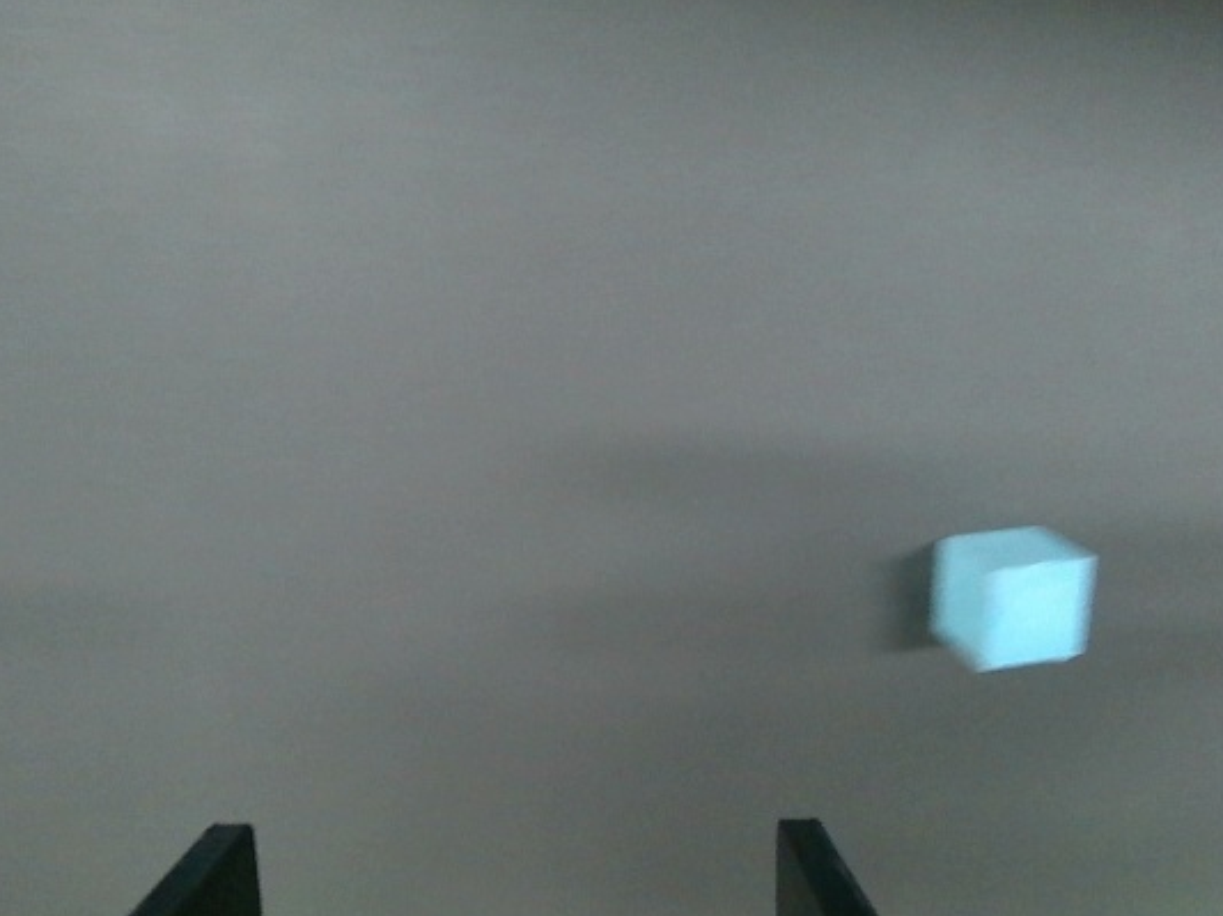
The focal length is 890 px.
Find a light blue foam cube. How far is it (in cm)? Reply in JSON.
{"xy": [1010, 588], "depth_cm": 48.1}
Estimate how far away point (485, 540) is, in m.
0.513
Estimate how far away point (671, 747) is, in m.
0.567
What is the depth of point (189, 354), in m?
0.466
